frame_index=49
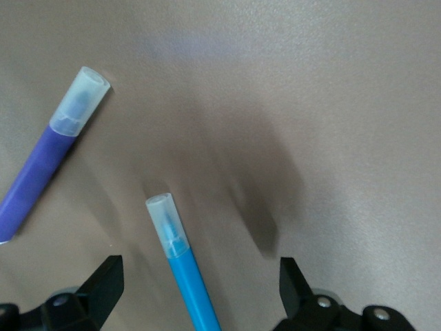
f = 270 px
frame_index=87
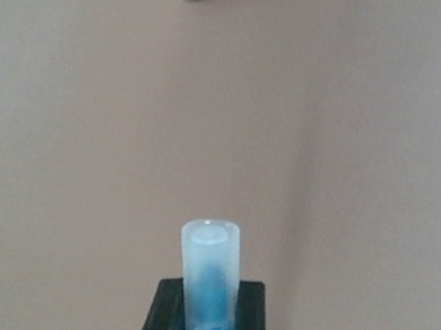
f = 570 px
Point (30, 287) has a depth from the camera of 17.0 inches.
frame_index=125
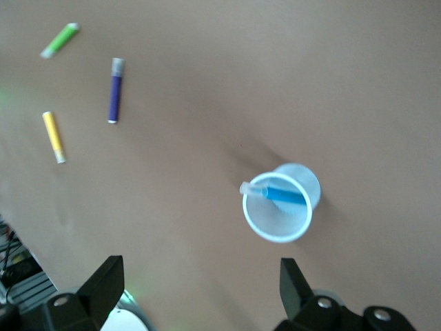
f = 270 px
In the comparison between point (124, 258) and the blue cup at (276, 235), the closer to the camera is the blue cup at (276, 235).
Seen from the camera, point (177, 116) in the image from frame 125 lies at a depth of 19.5 inches.
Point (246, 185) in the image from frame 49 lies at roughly 5.9 inches from the camera.
